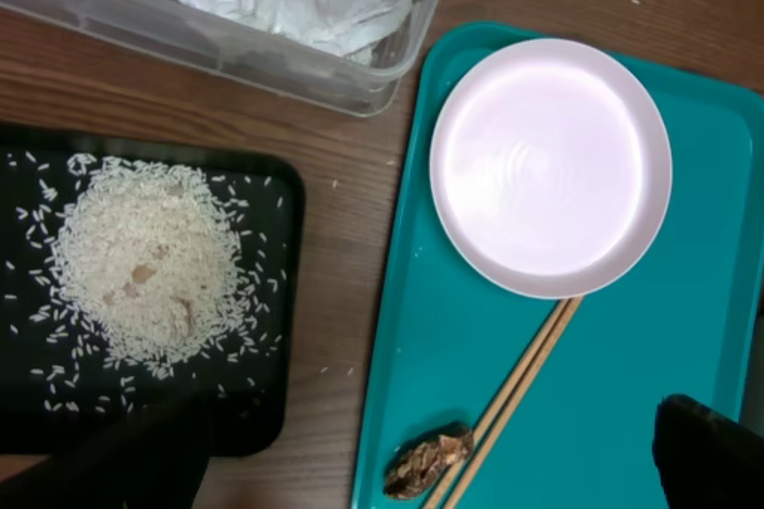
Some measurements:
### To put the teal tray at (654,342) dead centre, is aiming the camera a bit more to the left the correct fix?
No

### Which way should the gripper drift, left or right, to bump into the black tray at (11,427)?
Left

